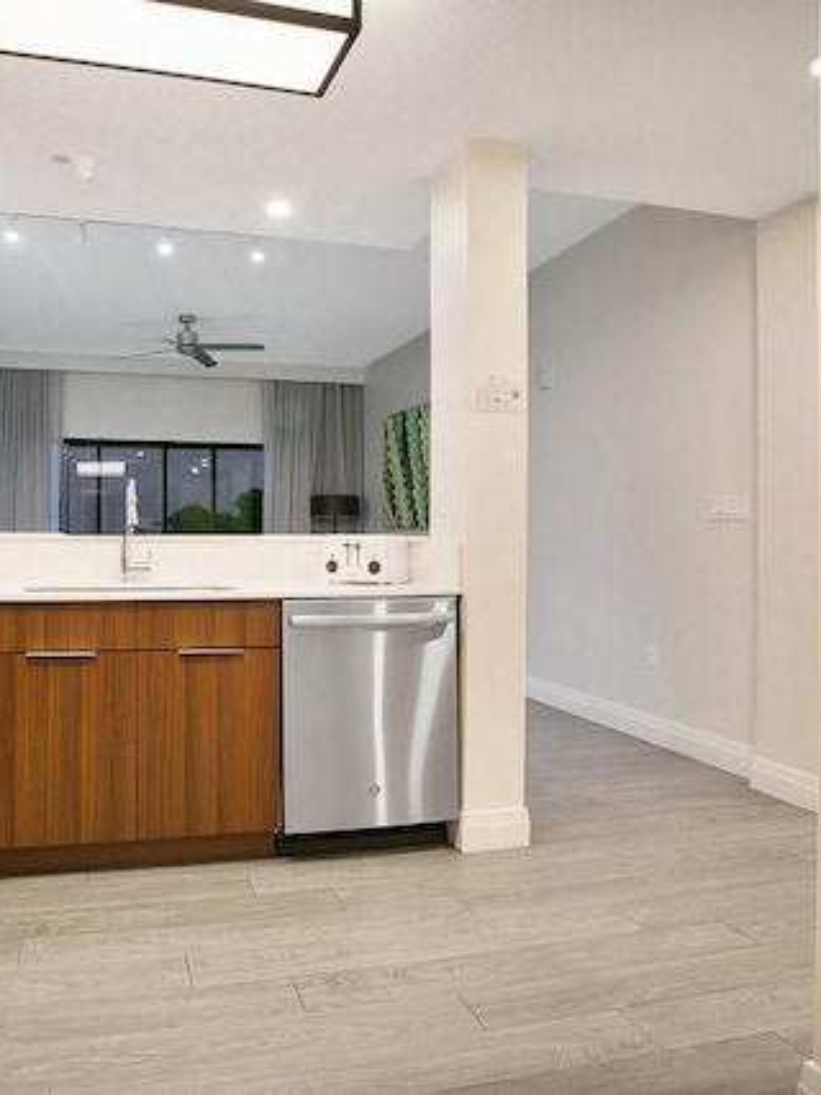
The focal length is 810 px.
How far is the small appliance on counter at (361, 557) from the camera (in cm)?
321.7
